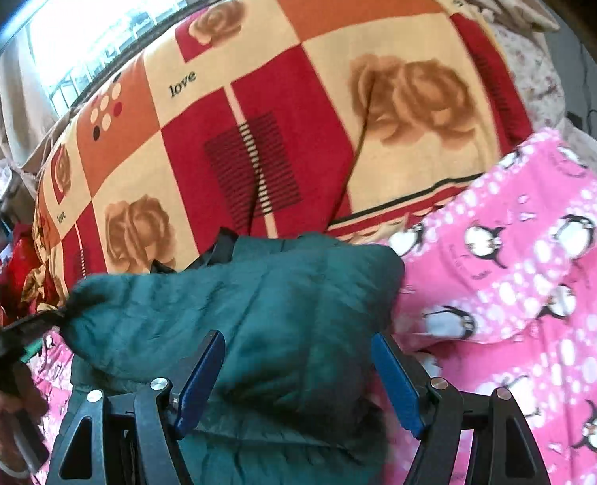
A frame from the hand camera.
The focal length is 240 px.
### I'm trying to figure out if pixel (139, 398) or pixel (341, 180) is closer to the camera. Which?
Pixel (139, 398)

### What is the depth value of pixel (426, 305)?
Around 213 mm

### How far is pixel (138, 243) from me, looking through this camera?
Around 374 mm

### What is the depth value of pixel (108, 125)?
Around 340 mm

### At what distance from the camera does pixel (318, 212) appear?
Around 311 mm

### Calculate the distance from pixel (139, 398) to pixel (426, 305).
Around 241 mm

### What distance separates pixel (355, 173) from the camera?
Around 300 mm

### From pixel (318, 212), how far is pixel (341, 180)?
Around 51 mm

